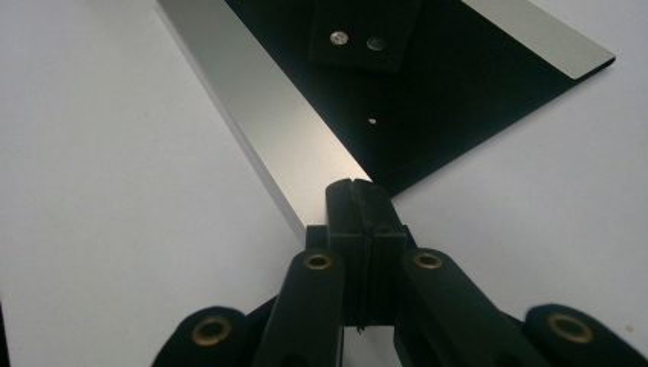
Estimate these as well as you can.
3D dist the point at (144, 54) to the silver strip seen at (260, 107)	8 cm
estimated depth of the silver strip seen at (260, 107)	13 cm
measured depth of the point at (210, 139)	13 cm
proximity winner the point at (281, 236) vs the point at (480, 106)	the point at (281, 236)
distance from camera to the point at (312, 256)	7 cm
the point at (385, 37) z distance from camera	15 cm
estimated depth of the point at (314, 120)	12 cm
